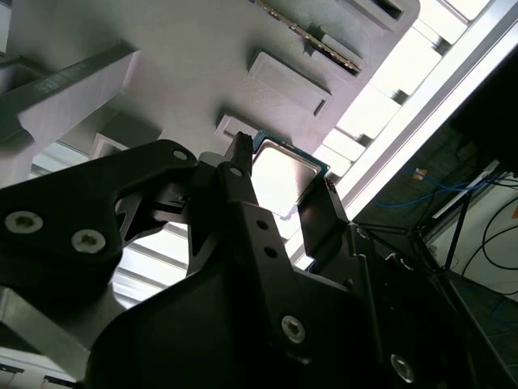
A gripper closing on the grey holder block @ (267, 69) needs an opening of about 16mm.
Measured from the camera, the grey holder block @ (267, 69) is 205mm away.
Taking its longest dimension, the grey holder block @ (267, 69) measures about 58mm.
